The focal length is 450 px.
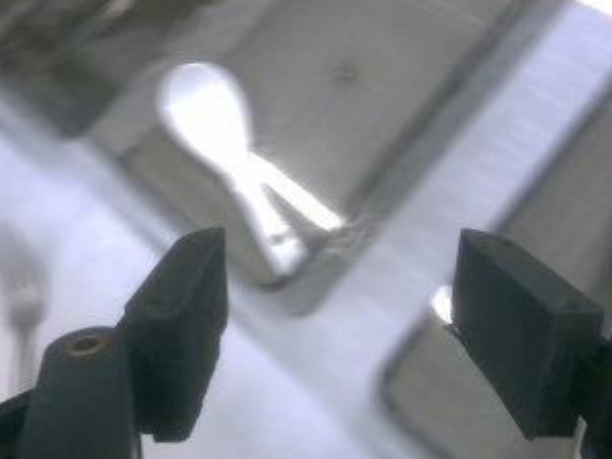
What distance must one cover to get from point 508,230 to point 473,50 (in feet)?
0.37

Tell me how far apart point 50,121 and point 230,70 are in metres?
0.12

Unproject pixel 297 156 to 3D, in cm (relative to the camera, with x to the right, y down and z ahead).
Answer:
(-0.5, -4.1, 25.3)

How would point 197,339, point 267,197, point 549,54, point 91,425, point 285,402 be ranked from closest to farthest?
point 91,425, point 197,339, point 285,402, point 267,197, point 549,54

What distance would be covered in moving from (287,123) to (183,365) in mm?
210

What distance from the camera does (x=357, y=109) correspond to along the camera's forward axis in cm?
25.8

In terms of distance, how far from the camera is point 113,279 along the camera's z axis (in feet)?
0.80

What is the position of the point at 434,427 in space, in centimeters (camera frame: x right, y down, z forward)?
(5.8, 8.9, 20.0)

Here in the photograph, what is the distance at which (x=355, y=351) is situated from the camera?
0.22 meters

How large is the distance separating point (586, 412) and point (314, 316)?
161 mm

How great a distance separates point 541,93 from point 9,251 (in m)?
0.32

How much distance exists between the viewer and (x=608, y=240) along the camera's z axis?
0.715 feet

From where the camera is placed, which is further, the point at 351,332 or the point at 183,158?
the point at 183,158

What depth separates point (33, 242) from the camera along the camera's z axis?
26.0cm

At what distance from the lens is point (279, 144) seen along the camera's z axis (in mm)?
257

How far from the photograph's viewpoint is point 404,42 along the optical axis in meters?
0.27

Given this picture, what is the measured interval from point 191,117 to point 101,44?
112mm

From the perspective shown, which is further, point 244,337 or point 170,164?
point 170,164

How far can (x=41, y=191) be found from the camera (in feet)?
0.89

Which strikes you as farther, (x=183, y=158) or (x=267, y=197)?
(x=183, y=158)

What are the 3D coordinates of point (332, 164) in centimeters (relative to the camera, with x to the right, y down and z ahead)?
(1.5, -3.6, 24.9)

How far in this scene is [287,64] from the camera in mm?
275

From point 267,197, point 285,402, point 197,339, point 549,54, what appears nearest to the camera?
point 197,339
